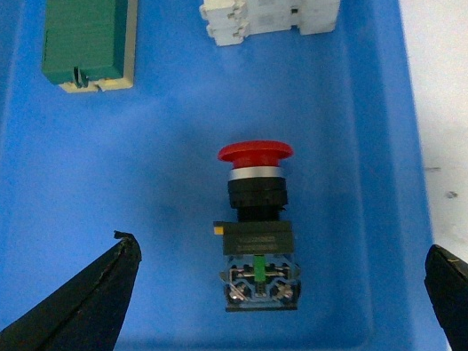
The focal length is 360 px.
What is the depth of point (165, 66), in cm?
21.6
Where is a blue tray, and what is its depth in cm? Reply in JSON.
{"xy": [49, 197], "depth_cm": 20.5}
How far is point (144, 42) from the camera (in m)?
0.22
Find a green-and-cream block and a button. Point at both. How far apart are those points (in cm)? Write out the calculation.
Green-and-cream block: at (89, 19), depth: about 19.4 cm
Button: at (256, 225), depth: about 15.7 cm
Gap across the image: about 14.0 cm
Depth gap = 19.4 - 15.7 = 3.7 cm
Straight-line distance = sqrt(gap across the image^2 + depth gap^2) = sqrt(14.0^2 + 3.7^2) = 14.5 cm
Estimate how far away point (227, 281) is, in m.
0.16
